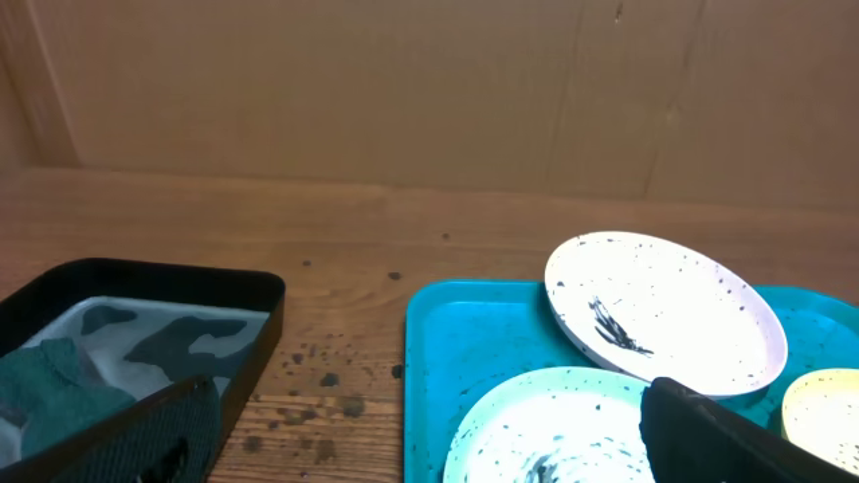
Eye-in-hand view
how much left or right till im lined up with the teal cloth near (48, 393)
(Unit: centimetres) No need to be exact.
21 cm to the left
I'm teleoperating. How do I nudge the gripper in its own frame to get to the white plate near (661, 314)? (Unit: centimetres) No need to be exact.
20 cm to the right / 15 cm down / 24 cm forward
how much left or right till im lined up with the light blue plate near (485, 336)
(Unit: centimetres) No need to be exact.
4 cm to the right
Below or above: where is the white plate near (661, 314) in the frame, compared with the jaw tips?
Above
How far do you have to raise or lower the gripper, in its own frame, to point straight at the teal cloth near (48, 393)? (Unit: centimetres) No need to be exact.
11 cm down
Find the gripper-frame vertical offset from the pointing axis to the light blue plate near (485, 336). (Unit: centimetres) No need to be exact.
15 cm down
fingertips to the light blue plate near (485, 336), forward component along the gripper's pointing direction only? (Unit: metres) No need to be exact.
0.21 m
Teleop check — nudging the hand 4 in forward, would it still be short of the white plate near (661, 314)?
Yes
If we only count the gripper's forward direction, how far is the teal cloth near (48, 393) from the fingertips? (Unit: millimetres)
109 mm
